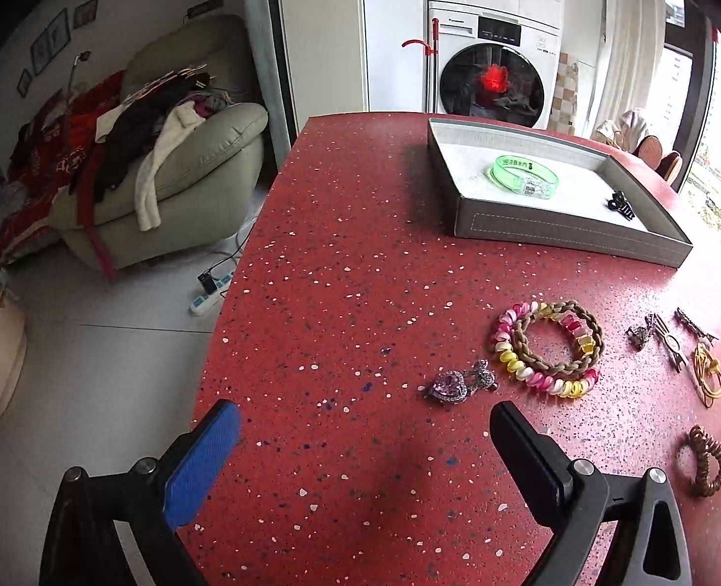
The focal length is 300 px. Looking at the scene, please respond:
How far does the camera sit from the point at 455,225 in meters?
0.213

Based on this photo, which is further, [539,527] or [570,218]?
[570,218]

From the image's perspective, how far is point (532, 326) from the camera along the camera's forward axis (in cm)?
16.4

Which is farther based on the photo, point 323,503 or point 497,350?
point 497,350

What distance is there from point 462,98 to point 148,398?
5.415ft

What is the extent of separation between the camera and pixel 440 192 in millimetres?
270

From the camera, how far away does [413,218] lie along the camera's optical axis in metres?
0.243

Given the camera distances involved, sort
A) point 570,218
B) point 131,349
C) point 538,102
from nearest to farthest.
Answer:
point 570,218, point 131,349, point 538,102

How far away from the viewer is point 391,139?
0.372 meters

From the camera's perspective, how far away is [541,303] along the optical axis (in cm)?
16.6

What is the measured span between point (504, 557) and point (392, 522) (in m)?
0.057

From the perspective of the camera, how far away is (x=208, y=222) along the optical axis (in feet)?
2.995

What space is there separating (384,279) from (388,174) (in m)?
0.153

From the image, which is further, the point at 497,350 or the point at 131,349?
the point at 131,349

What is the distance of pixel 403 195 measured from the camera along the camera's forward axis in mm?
268

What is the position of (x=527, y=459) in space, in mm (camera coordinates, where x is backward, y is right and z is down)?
(-71, 51, 49)

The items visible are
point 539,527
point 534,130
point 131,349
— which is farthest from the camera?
point 131,349

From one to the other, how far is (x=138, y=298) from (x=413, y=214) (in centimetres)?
119.5

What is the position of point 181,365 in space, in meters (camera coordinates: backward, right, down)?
(-0.790, -0.552, 0.214)

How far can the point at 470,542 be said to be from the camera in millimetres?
92

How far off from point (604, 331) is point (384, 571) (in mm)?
196

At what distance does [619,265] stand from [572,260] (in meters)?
0.061

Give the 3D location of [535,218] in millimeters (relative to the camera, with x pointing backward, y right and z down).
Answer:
(-195, 130, -58)
